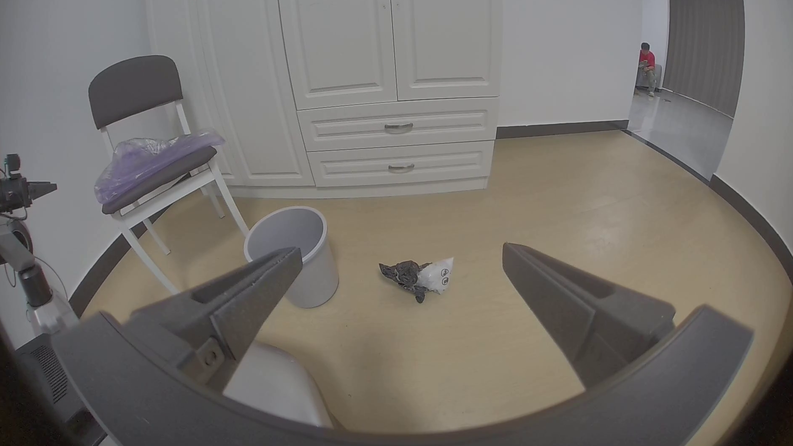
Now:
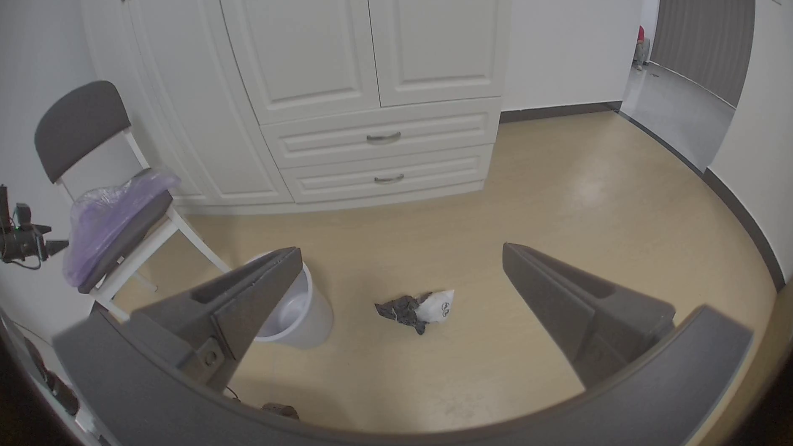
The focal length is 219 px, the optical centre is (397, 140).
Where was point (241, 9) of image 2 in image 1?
[295, 16]
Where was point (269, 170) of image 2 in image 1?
[298, 152]
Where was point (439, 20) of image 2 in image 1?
[445, 32]
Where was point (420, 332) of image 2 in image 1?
[420, 300]
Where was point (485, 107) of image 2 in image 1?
[485, 106]
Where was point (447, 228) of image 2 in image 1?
[452, 216]
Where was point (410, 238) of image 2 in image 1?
[416, 222]
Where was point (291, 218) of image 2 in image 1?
[310, 202]
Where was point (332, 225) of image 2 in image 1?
[347, 209]
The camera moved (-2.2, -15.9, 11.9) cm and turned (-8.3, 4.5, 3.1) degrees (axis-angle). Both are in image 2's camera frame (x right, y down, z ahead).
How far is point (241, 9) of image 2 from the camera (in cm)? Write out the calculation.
In image 1: (295, 16)
Lens distortion: too large to triangulate
Depth by eye ≈ 44.6 cm
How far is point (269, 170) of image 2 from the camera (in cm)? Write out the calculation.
In image 1: (298, 152)
Lens distortion: too large to triangulate
Depth by eye ≈ 73.4 cm
